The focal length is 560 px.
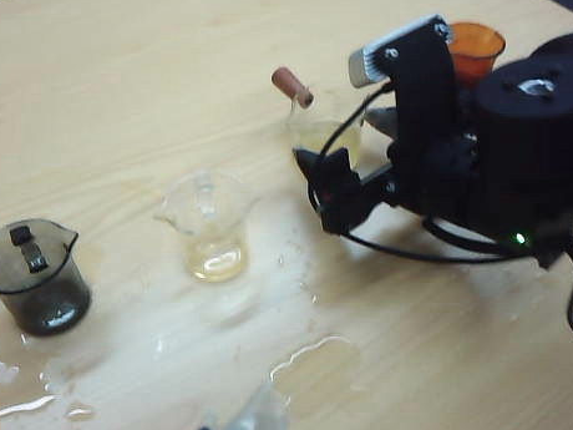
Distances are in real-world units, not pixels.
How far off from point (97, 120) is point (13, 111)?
0.277 feet

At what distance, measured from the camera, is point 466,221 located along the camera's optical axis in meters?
0.339

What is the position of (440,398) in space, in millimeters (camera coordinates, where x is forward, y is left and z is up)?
(357, -96, -115)

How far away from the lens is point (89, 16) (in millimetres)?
645

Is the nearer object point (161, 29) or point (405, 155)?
point (405, 155)

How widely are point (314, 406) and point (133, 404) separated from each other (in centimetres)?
11.3

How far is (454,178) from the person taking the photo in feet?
1.094

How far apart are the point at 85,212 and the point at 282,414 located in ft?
0.755

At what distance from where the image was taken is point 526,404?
35.5 cm

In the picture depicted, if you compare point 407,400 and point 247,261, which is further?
point 247,261

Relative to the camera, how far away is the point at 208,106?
0.543 meters

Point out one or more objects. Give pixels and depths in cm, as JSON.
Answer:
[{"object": "orange cup", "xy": [475, 46], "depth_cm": 51.6}, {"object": "wet patches", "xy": [304, 360], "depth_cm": 37.2}]

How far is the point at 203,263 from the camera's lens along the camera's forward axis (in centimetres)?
42.3

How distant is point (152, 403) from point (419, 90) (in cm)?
25.2

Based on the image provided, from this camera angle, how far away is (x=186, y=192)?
47.0cm

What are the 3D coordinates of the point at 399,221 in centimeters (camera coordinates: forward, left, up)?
(45.1, -8.9, -0.5)

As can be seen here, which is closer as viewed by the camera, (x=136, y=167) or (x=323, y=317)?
(x=323, y=317)

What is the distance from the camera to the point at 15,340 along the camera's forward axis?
38.0 centimetres
